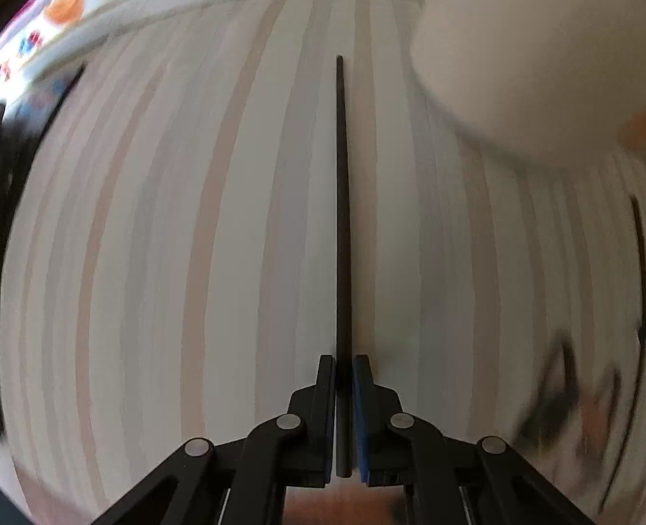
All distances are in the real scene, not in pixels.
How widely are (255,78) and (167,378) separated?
0.618ft

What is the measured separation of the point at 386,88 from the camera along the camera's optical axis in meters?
0.17

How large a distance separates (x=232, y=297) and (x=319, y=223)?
55 mm

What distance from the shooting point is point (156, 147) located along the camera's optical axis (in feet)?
0.51

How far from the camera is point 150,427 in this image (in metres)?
0.12

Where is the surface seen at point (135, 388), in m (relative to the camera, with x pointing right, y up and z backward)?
(-0.100, -0.063, -0.123)

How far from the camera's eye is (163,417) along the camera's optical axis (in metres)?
0.12

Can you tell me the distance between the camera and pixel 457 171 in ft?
0.51

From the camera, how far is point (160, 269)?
5.41 inches

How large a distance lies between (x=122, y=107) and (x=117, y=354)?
0.18m

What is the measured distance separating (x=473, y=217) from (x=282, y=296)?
0.11 meters

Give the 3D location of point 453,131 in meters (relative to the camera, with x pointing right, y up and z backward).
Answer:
(0.080, 0.085, -0.161)

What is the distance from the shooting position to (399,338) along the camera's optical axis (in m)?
0.13

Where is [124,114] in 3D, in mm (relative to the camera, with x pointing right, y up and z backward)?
(-148, 113, -163)

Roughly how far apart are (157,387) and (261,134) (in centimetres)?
14.7

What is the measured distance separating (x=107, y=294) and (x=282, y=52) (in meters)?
0.20

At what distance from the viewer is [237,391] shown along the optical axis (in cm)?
12.4

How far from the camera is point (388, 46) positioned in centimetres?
17.9
